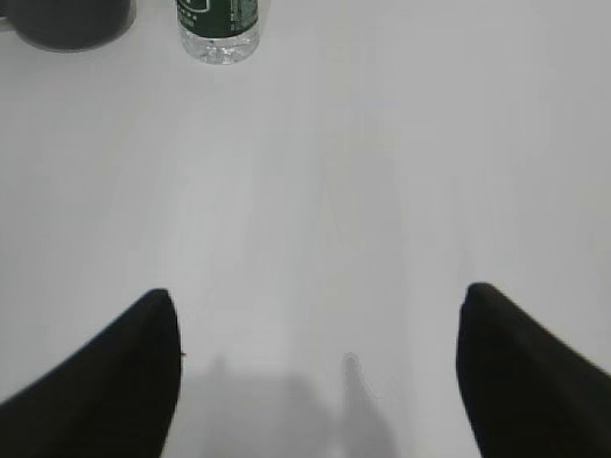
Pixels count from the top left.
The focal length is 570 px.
### Between the cestbon located at column 213, row 5 and the dark grey mug located at column 60, row 0, what's the distance, in mm? Reply in plain English.
Around 100 mm.

### Under 200 mm from the camera, the dark grey mug located at column 60, row 0?
No.

### Measure how much further back the spot at column 411, row 6 is relative to the spot at column 321, row 187. (Unit: mm) Reply in plain English.
It's 106 mm farther away.

### camera-to-cestbon located at column 213, row 5 minus camera-to-spot at column 380, row 389, in mm? Reply in plain English.
That's about 83 mm.

